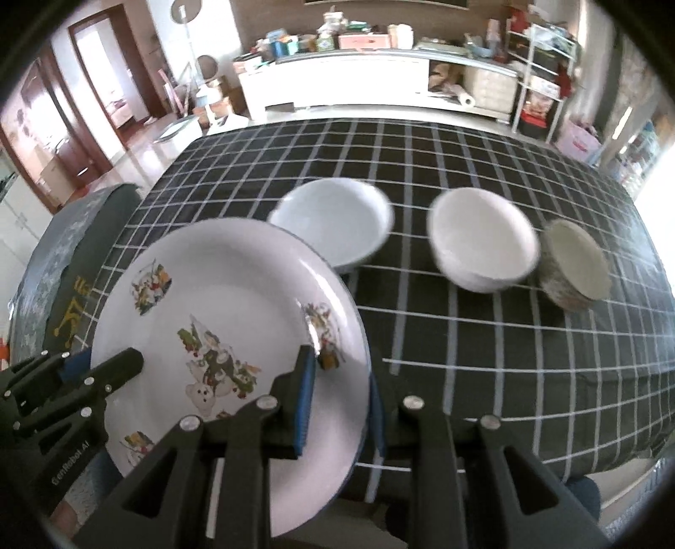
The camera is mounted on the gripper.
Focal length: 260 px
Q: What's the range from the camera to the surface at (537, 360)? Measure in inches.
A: 7.7 inches.
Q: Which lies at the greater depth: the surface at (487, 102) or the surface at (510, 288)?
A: The surface at (487, 102).
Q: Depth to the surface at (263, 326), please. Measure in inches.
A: 5.5 inches.
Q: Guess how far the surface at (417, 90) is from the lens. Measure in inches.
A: 47.1 inches.
